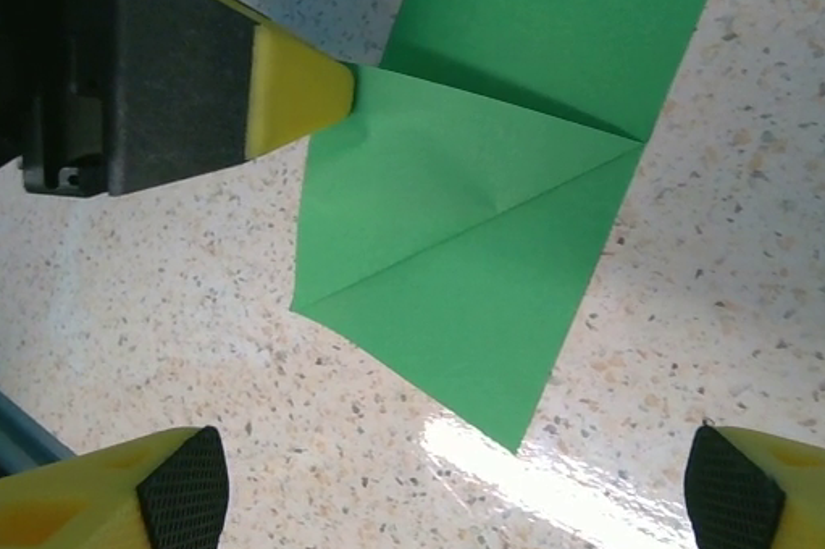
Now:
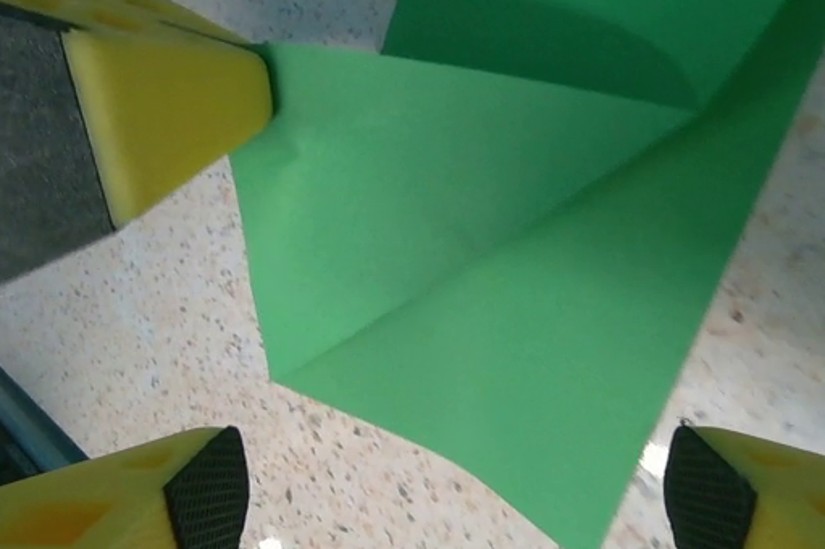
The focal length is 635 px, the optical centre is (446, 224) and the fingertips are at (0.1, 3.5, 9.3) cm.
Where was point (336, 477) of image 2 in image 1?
[296, 404]
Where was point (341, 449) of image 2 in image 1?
[303, 379]
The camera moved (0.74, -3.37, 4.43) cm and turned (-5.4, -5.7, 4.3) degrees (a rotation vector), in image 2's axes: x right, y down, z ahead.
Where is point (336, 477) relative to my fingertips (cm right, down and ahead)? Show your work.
In image 1: (296, 404)
Lens distortion: small
With the camera's turn undone = (296, 404) rotated by (5.4, 5.7, -4.3) degrees = (375, 346)
Parallax in y = 346 − 477 = -131 px
Pixels from centre = 346 − 224 = 122 px
Depth = (focal length × move down − pixels from centre × move ahead) / parallax = (635 × (-3.37) − 122 × 4.43) / (-131) = (-2139.95 − 540.46) / (-131) = -2680.41 / (-131) = 20.5 cm
Right of the camera = (x − centre x) × depth / focal length = (336 − 446) × 20.5 / 635 = -3.6 cm
Down from the camera = (y − centre y) × depth / focal length = (477 − 224) × 20.5 / 635 = 8.2 cm
From the fingertips = (right, down, depth) − fingertips = (-3.6, 8.2, 20.5) − (0.1, 3.5, 9.3) = (-3.7, 4.7, 11.2) cm
Would the fingertips close on that exact spot? no
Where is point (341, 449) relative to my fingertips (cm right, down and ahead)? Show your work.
In image 1: (303, 379)
Lens distortion: small
With the camera's turn undone = (303, 379) rotated by (5.4, 5.7, -4.3) degrees = (379, 322)
Parallax in y = 322 − 449 = -127 px
Pixels from centre = 322 − 224 = 98 px
Depth = (focal length × move down − pixels from centre × move ahead) / parallax = (635 × (-3.37) − 98 × 4.43) / (-127) = (-2139.95 − 434.14) / (-127) = -2574.09 / (-127) = 20.3 cm
Right of the camera = (x − centre x) × depth / focal length = (341 − 446) × 20.3 / 635 = -3.4 cm
Down from the camera = (y − centre y) × depth / focal length = (449 − 224) × 20.3 / 635 = 7.2 cm
From the fingertips = (right, down, depth) − fingertips = (-3.4, 7.2, 20.3) − (0.1, 3.5, 9.3) = (-3.5, 3.7, 11.0) cm
Would the fingertips close on that exact spot? no
